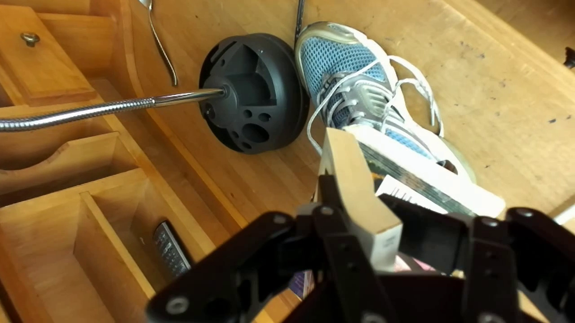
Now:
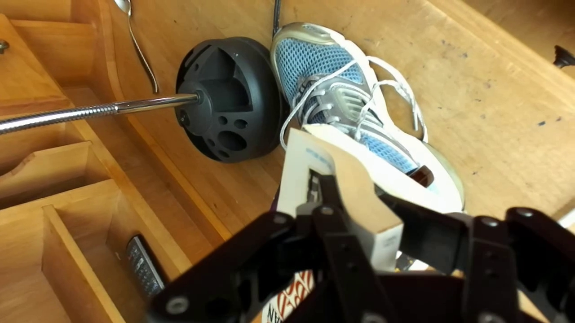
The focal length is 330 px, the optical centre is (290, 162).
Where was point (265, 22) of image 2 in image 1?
[288, 19]
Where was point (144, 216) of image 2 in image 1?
[172, 203]
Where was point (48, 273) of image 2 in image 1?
[80, 256]
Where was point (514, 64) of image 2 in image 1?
[528, 65]
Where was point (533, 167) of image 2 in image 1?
[543, 161]
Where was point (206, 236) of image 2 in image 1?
[224, 224]
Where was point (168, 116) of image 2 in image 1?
[187, 109]
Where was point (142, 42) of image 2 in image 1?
[162, 36]
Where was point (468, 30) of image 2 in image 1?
[486, 32]
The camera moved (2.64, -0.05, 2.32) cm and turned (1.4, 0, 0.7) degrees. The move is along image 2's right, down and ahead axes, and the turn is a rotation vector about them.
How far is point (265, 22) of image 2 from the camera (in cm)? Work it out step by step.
Same point in image 1: (288, 19)
Lens distortion: small
Corrected for the turn = (288, 19) rotated by (-1.4, 0, -0.7) degrees = (286, 29)
Shift in x = 286 - 265 = 21 px
Pixels from centre = 286 - 290 = -4 px
Depth = (focal length × move right - pixels from centre × move ahead) / shift = (330 × 2.64 - (-4) × 2.32) / 21 = (871.2 - (-9.28)) / 21 = 880.48 / 21 = 41.9 cm
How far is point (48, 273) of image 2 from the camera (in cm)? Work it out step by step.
Same point in image 1: (80, 256)
Lens distortion: small
Corrected for the turn = (80, 256) rotated by (-1.4, 0, -0.7) degrees = (80, 267)
Shift in x = 80 - 48 = 32 px
Pixels from centre = 80 - 290 = -210 px
Depth = (focal length × move right - pixels from centre × move ahead) / shift = (330 × 2.64 - (-210) × 2.32) / 32 = (871.2 - (-487.2)) / 32 = 1358.4 / 32 = 42.5 cm
